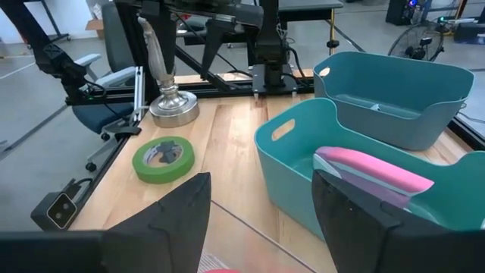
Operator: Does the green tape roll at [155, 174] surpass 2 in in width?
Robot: Yep
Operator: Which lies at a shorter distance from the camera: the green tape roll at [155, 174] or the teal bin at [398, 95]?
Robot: green tape roll
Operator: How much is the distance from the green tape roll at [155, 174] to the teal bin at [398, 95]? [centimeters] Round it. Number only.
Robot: 57
